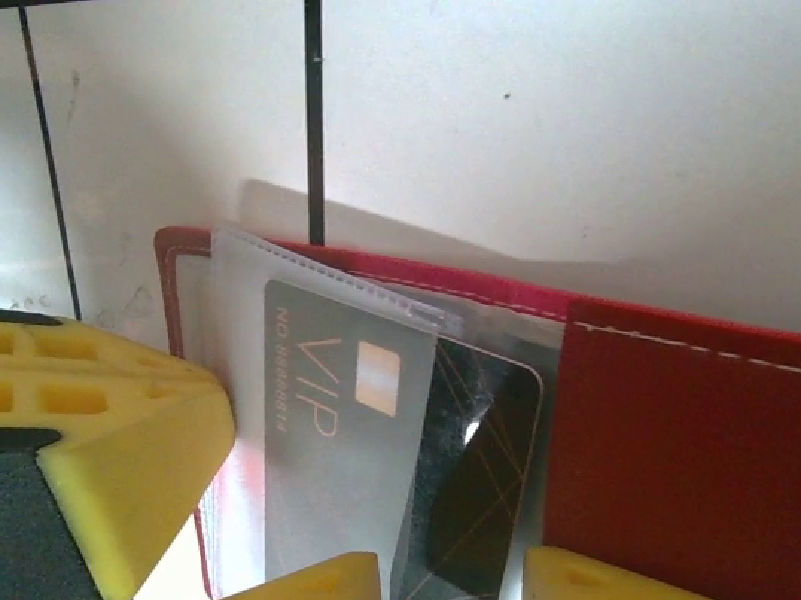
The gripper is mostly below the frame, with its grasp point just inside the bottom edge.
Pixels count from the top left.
What's the distance from the claw tips to the grey card at pixel (x=346, y=368)?
Options: 0.054 m | 0.027 m | 0.038 m | 0.019 m
0.038 m
In gripper coordinates, how is the red cover at pixel (x=733, y=460) offset from the fingertips?
Options: 0.033 m to the left, 0.031 m up and 0.011 m back | 0.033 m to the left, 0.031 m down and 0.011 m back | 0.033 m to the right, 0.031 m up and 0.011 m back | 0.033 m to the right, 0.031 m down and 0.011 m back
0.033 m to the right, 0.031 m up and 0.011 m back
